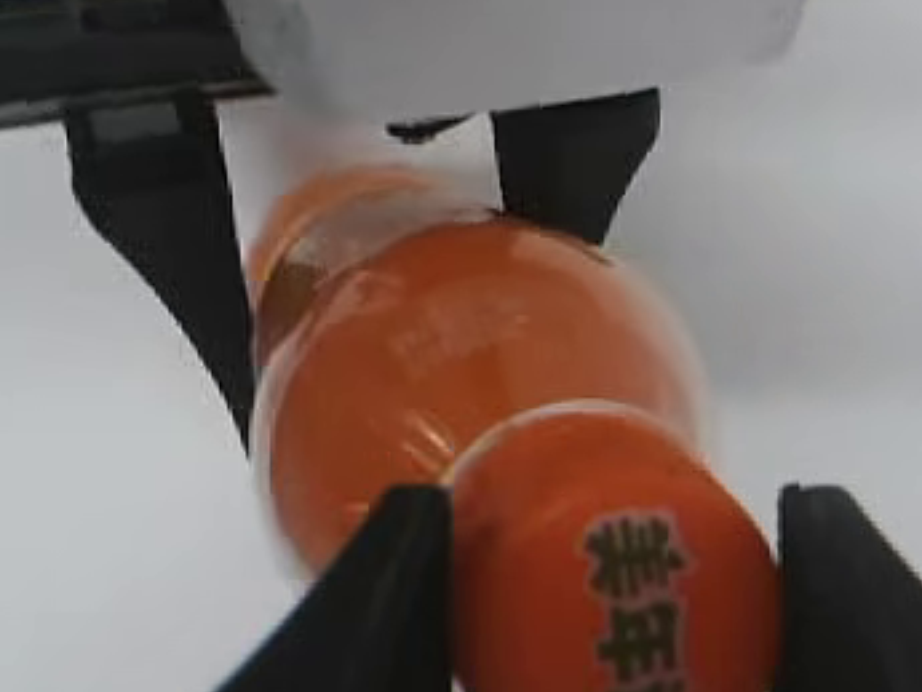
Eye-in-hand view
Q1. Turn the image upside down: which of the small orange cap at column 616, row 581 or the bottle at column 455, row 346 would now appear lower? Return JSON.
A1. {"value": "the bottle"}

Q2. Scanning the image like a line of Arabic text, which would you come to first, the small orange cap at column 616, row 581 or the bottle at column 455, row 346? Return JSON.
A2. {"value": "the small orange cap"}

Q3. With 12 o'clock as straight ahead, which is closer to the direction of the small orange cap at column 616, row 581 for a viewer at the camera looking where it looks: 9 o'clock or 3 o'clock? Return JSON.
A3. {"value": "3 o'clock"}

